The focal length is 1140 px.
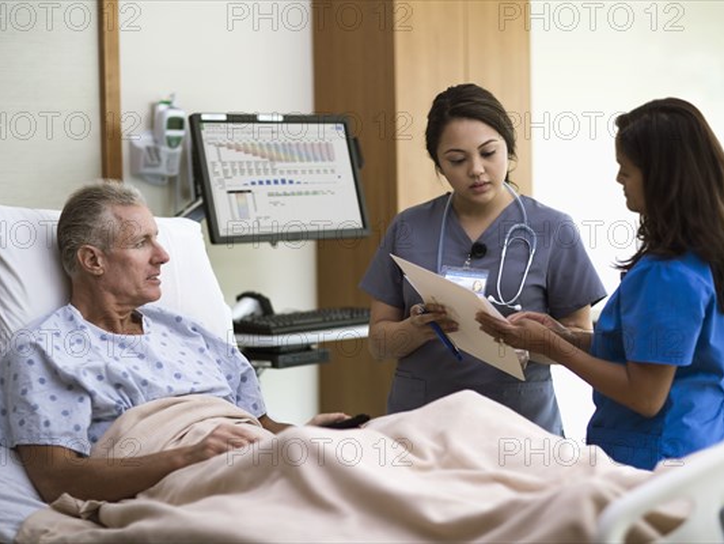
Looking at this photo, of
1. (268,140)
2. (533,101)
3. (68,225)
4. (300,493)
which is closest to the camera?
(300,493)

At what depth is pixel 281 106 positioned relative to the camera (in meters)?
4.05

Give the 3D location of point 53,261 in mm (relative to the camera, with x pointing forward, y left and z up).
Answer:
(2483, 674, 22)

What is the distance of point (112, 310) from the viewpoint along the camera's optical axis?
7.81 ft

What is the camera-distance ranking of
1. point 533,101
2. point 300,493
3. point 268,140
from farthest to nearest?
point 533,101 > point 268,140 > point 300,493

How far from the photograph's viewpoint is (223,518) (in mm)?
1654

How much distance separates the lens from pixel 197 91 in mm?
3823

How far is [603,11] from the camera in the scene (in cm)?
517

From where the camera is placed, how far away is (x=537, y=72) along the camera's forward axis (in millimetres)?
4986

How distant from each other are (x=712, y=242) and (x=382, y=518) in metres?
0.77

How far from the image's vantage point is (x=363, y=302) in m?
3.98

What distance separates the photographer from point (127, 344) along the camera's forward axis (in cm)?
235

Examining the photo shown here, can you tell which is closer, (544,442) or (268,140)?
(544,442)

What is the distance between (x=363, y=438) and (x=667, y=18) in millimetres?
4019

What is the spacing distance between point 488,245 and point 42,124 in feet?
5.18

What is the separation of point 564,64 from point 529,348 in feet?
10.0

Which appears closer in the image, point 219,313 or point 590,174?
point 219,313

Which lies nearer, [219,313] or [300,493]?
[300,493]

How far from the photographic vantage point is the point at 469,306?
7.41 feet

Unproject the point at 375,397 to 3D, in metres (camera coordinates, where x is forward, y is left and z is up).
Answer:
(3.96, -0.05, -0.44)

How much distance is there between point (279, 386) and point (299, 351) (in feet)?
2.74

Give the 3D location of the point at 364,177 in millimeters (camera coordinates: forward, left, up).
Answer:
(4008, -10, 333)

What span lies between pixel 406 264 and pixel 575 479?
0.77 m
